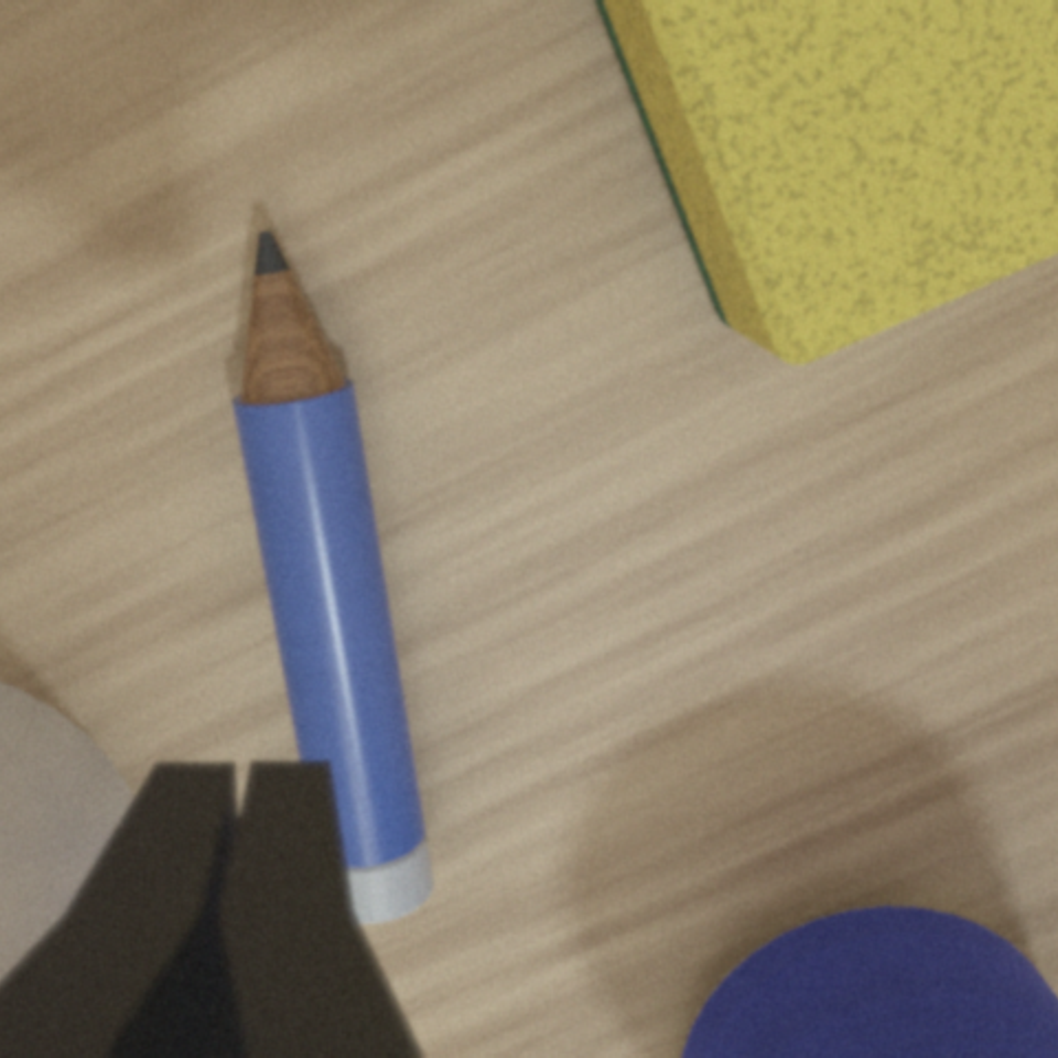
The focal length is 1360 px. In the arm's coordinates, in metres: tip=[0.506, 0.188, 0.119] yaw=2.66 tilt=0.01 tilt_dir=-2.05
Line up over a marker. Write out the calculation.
Marker: at (329, 589)
Spot straight below the gripper: (322, 508)
Gap right in the image ≈ 0.001 m
Gap up in the image ≈ -0.012 m
Image right, in the arm's axes = (cos(yaw), sin(yaw)) = (cos(2.66), sin(2.66)) = (-0.886, 0.463)
Image up, in the arm's axes = (-sin(yaw), cos(yaw)) = (-0.463, -0.886)
Move = gap right × image right + gap up × image up = 0.001 × (-0.886, 0.463) + (-0.012) × (-0.463, -0.886) = (0.005, 0.011) m
Target = tip + move = (0.506, 0.188) + (0.005, 0.011) = (0.511, 0.199) m
Length of the move = √(0.005² + 0.011²) = 0.012 m
Lined up before the move (within 0.02 m)? 0.012 < 0.02, so yes
